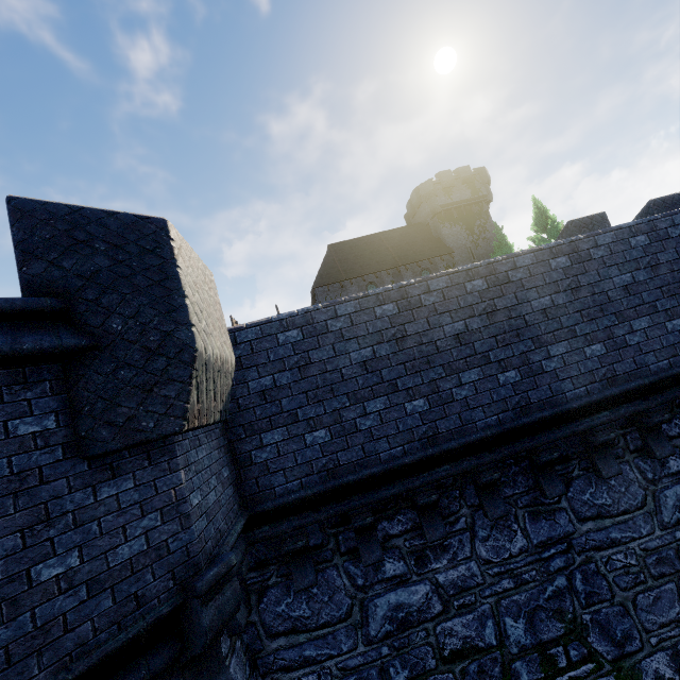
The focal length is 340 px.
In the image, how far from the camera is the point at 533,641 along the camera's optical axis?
5062mm

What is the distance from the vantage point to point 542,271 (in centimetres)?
550

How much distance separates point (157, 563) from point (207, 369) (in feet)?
5.17

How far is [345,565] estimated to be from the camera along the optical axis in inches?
198

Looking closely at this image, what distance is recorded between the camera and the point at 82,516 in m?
2.45

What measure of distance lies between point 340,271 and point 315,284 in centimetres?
312

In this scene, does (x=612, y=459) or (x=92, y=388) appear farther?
(x=612, y=459)

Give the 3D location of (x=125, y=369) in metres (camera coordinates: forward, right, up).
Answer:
(2.66, -1.68, -0.23)

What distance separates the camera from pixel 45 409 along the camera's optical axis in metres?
2.48

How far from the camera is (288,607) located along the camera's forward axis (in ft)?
16.0

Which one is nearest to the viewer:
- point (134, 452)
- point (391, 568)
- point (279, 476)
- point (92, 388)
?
point (92, 388)

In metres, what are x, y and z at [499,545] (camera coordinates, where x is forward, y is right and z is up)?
(5.24, 2.47, -3.17)

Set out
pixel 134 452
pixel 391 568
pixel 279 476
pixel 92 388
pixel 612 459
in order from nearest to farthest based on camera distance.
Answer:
pixel 92 388
pixel 134 452
pixel 279 476
pixel 391 568
pixel 612 459

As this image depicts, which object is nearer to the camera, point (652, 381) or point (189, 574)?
point (189, 574)

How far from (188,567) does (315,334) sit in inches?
122

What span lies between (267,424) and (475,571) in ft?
12.7

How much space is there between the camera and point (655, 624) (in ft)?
17.2

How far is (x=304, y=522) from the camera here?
4.67 metres

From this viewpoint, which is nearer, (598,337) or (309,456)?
(309,456)

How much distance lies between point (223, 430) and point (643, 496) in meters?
6.72

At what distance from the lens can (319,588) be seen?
4953mm

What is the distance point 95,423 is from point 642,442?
25.1 ft

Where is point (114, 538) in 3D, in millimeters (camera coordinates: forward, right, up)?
(2549, -1693, -1485)
